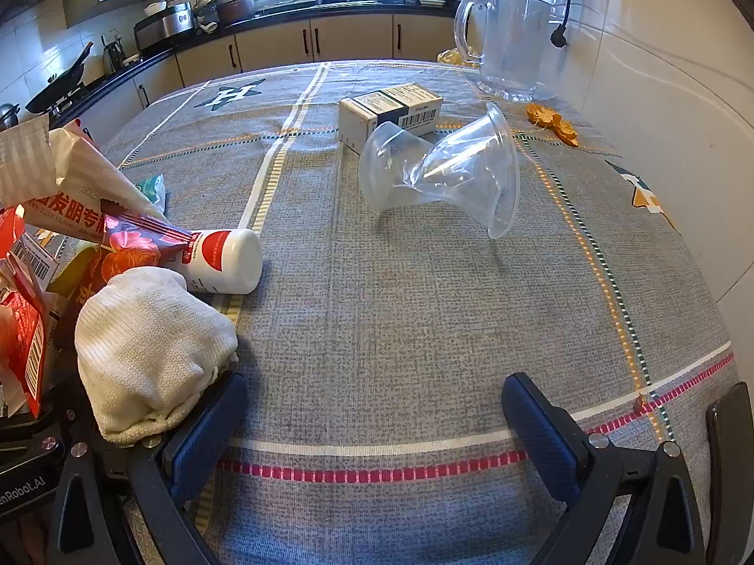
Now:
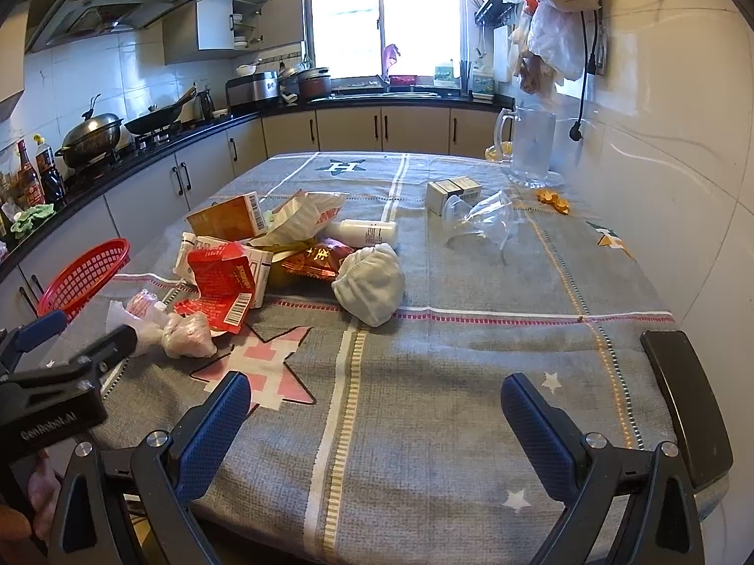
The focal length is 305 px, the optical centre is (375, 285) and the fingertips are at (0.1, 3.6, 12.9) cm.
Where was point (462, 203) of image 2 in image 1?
[405, 136]
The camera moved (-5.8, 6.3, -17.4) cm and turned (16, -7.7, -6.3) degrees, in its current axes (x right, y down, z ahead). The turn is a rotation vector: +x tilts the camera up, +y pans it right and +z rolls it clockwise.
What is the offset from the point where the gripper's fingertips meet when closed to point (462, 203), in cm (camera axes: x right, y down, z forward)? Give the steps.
Match in image 1: (405, 136)
Lens distortion: small
Without the rotation = (405, 136) rotated by (-16, 7.7, 6.3) degrees = (454, 235)
Disparity in y = 235 − 203 = 32 px
Pixels from centre = 235 − 285 = -50 px
Depth = (focal length × move down − pixels from centre × move ahead) / disparity = (305 × 6.3 − (-50) × (-17.4)) / 32 = (1921.5 − 870) / 32 = 1051.5 / 32 = 32.9 cm
Right of the camera ≈ 10.0 cm
Down from the camera ≈ -9.4 cm
From the fingertips = (right, down, depth) − fingertips = (10.0, -9.4, 32.9) − (0.1, 3.6, 12.9) = (9.9, -13.0, 20.0) cm
Would the fingertips close on that exact spot? no
